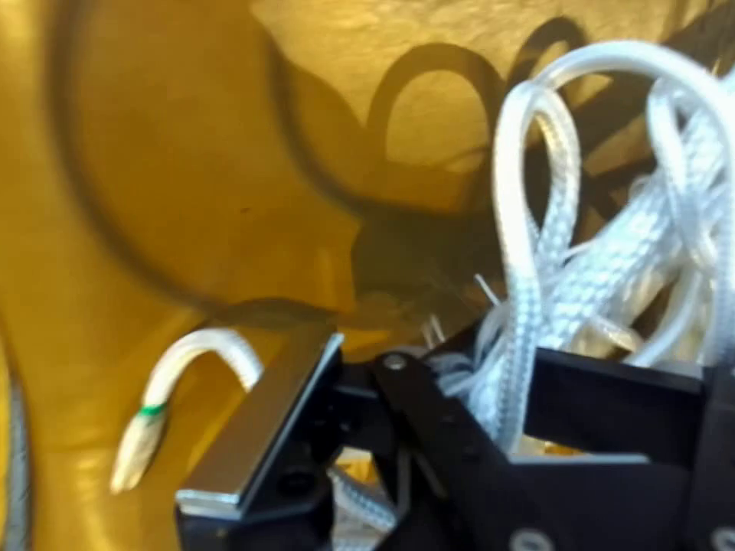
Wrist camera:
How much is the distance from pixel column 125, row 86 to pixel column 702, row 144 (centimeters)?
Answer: 15.0cm.
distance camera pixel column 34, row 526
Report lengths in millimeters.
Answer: 212mm.
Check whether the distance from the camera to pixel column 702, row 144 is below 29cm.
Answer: Yes.
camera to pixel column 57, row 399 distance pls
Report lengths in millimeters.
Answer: 199mm.
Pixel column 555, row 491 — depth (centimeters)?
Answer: 8.8cm.
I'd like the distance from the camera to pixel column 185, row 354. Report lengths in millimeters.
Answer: 187mm.
